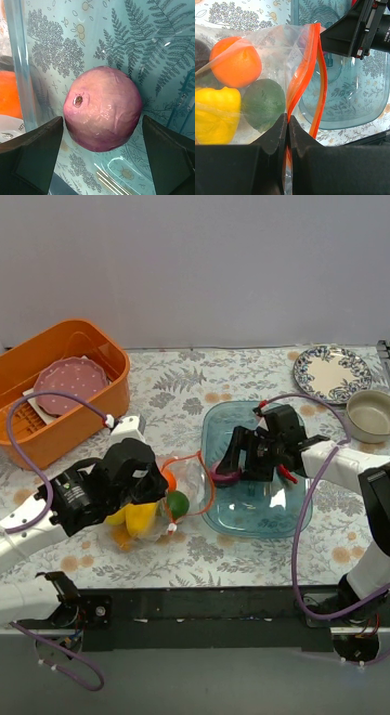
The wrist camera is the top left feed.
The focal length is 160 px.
Distance between end-effector fingertips and the purple onion at (x=103, y=107) (inches)? Just the number.
=> 1.5
